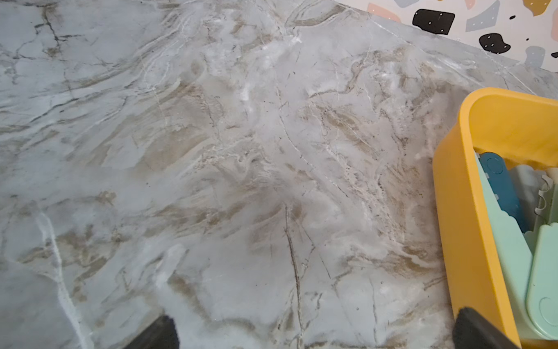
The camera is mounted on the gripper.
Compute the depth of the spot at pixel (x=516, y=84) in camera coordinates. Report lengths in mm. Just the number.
330
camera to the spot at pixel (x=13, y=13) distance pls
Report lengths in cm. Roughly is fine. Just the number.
30
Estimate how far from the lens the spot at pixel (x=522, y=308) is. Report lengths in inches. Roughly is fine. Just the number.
7
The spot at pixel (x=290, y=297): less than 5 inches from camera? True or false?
false
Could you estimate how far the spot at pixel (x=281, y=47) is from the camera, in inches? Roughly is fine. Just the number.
12
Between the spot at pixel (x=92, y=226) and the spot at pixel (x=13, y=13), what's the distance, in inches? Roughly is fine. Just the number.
9
